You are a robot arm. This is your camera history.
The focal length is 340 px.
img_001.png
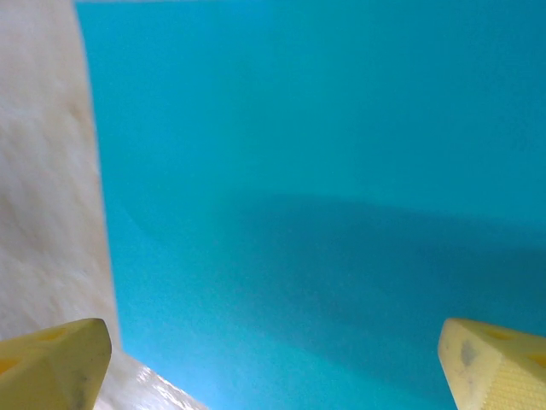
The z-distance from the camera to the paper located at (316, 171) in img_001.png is 110 millimetres.
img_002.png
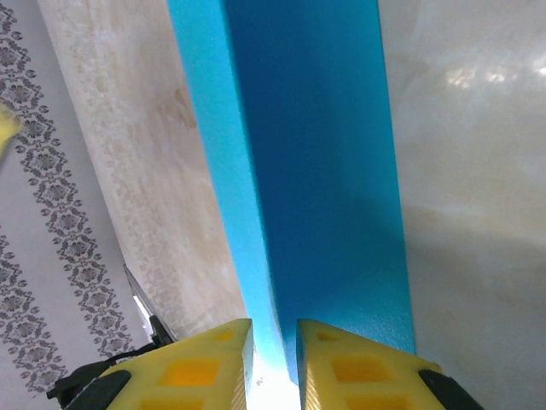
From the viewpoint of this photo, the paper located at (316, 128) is 78 millimetres away.
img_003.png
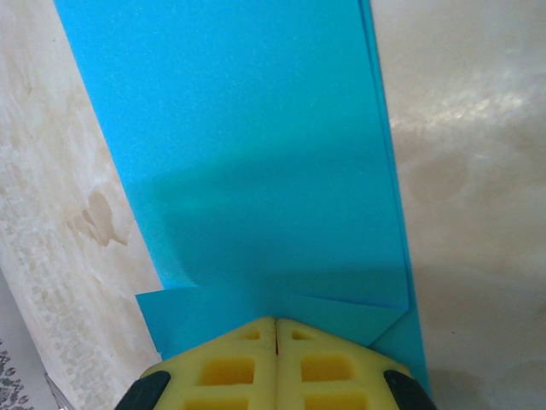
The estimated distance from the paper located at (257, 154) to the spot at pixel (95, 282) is 172 millimetres.
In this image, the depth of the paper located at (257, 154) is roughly 78 millimetres.
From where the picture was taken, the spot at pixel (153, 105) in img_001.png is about 138 millimetres away.
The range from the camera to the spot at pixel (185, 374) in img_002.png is 70 millimetres.
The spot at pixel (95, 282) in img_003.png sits 202 millimetres from the camera.
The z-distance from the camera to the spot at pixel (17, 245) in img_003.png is 352 millimetres.
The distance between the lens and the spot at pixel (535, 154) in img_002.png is 54 millimetres.
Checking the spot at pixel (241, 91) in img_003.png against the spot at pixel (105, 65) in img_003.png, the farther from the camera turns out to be the spot at pixel (105, 65) in img_003.png.
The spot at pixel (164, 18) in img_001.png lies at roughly 123 millimetres from the camera.
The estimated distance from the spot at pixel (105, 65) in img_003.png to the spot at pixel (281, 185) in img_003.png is 79 millimetres.
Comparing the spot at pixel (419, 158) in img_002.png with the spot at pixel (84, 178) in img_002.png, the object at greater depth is the spot at pixel (84, 178) in img_002.png.
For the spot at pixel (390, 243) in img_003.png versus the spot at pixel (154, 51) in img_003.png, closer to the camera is the spot at pixel (390, 243) in img_003.png.
